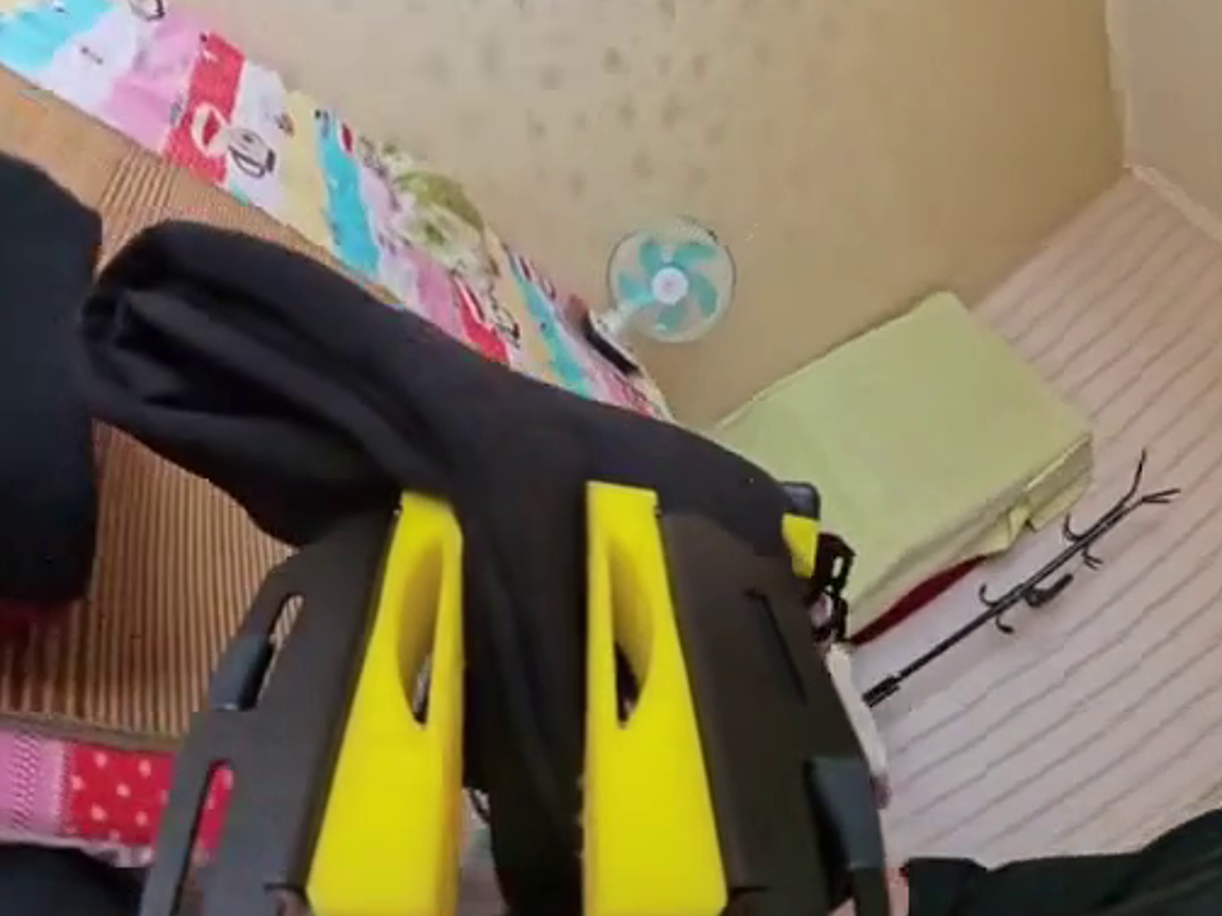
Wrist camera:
Prompt: Judging by the photo, is the green cushion at (909, 443) more to the left or more to the right than the small fan at (669, 280)?
Response: right

Prompt: Is the small fan at (669, 280) skinnier than 90 cm? (yes/no)
Response: Yes.

